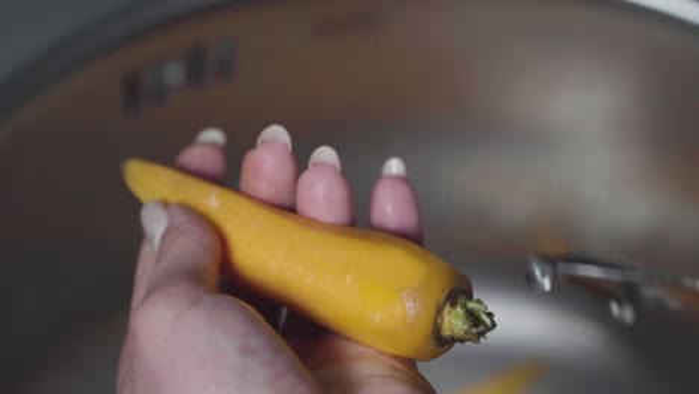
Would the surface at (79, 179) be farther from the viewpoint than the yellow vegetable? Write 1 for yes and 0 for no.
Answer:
1
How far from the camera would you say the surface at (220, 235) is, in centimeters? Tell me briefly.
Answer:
48.3 cm.
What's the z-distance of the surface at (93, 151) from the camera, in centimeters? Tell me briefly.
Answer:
I'd say 64.7 cm.
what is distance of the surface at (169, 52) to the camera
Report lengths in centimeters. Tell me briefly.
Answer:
Its depth is about 63.5 cm.
